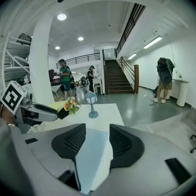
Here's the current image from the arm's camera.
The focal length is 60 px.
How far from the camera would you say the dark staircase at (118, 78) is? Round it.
324cm
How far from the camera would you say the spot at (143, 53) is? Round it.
246cm
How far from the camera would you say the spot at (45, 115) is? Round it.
14cm
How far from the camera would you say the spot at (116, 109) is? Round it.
48cm
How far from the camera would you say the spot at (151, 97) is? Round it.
179cm
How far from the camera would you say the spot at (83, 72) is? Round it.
645cm
